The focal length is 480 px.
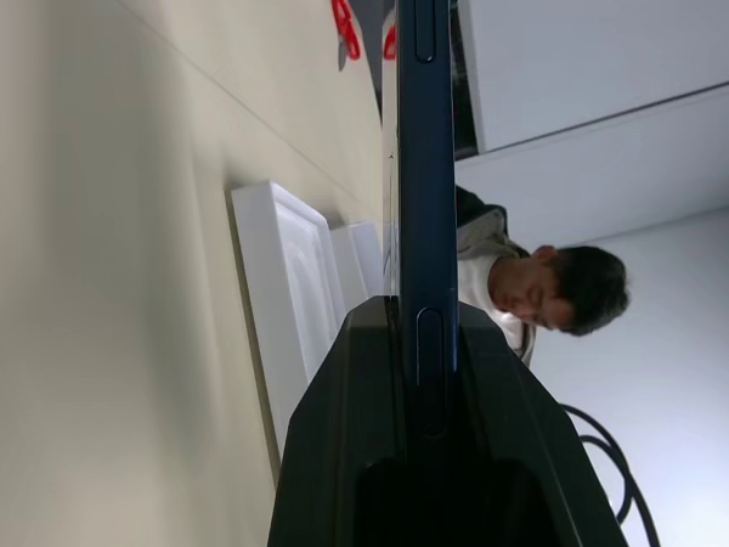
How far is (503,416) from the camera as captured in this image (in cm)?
6.0

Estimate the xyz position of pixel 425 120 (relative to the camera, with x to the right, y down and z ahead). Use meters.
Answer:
(0.010, -0.024, 0.074)

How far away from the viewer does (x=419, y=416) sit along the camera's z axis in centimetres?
6.7

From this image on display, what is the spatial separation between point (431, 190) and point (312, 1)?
0.580m

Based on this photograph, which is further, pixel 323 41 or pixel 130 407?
pixel 323 41

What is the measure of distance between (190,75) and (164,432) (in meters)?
0.189

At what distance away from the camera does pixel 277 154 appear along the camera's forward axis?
1.186 feet

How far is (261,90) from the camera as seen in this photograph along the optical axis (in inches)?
13.85

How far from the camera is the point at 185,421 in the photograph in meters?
0.189

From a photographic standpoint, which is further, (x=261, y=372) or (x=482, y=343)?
(x=261, y=372)

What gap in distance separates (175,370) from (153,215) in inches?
2.63

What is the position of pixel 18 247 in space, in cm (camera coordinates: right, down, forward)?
(-10.2, -0.8, 13.9)

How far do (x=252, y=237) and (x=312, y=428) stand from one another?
0.214 m

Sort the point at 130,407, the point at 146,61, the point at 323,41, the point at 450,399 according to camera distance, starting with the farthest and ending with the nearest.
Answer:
1. the point at 323,41
2. the point at 146,61
3. the point at 130,407
4. the point at 450,399

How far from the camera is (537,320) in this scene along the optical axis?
90.7 centimetres

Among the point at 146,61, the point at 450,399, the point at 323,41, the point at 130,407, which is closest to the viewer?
the point at 450,399

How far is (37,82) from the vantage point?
16.1 cm

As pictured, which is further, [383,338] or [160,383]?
[160,383]

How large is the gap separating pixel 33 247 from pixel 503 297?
34.07 inches

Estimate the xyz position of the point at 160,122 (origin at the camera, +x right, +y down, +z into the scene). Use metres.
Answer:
(-0.097, -0.072, 0.226)

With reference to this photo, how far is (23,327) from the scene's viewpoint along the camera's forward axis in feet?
0.441

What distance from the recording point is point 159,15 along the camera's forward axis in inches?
9.46
